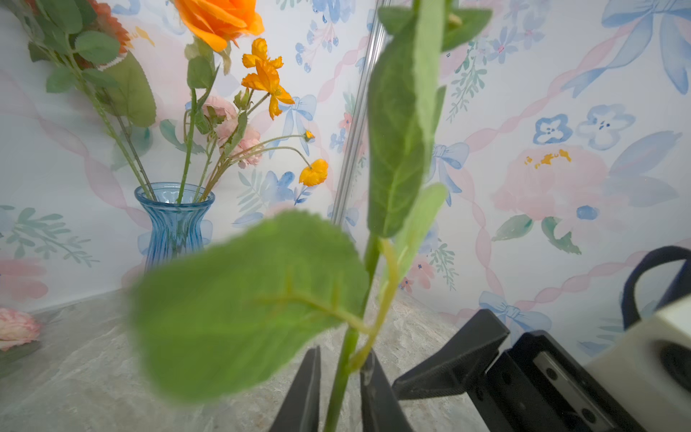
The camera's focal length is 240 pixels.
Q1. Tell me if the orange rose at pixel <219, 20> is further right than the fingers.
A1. No.

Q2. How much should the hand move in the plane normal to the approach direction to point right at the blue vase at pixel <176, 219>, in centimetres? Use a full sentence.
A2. Aligning the claw with the blue vase at pixel <176, 219> in the gripper's frame takes 23.2 centimetres to the left and 6.6 centimetres down.

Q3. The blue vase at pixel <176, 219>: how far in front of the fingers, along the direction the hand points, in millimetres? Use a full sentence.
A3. In the gripper's forward direction, the gap from the tips to the blue vase at pixel <176, 219> measures 254 millimetres.

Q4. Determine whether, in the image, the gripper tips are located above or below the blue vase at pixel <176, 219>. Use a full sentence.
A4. In the image, the gripper tips are below the blue vase at pixel <176, 219>.

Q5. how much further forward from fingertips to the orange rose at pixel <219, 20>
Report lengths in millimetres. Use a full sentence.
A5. The approach-axis offset between the TCP and the orange rose at pixel <219, 20> is 170 millimetres.

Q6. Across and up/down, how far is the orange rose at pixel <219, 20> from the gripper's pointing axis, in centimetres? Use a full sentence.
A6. In the gripper frame, pointing the fingers straight at the orange rose at pixel <219, 20> calls for a shift of 8.9 centimetres to the left and 13.4 centimetres up.

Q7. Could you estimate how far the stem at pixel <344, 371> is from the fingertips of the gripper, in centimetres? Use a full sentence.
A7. From the end effector fingertips to the stem at pixel <344, 371> it is 1.6 centimetres.

